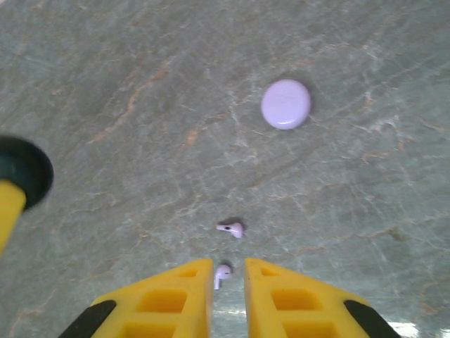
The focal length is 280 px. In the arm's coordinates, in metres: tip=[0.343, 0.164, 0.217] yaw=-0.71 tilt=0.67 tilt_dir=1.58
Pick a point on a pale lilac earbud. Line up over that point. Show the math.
Pale lilac earbud: at (223, 270)
Spot straight below the gripper: (321, 208)
Offset right in the picture ≈ -0.103 m
Offset up in the picture ≈ -0.074 m
Picture right, in the arm's axes = (cos(yaw), sin(yaw)) = (cos(-0.71), sin(-0.71)) = (0.758, -0.652)
Picture up, in the arm's axes = (-sin(yaw), cos(yaw)) = (0.652, 0.758)
Move = offset right * picture right + offset up * picture up = -0.103 * (0.758, -0.652) + (-0.074) * (0.652, 0.758) = (-0.126, 0.011) m
New position = tip + move = (0.343, 0.164) + (-0.126, 0.011) = (0.217, 0.175) m
Length of the move = sqrt((-0.126)^2 + 0.011^2) = 0.126 m
Lined up already (within 0.02 m)? 0.126 >= 0.02, so no
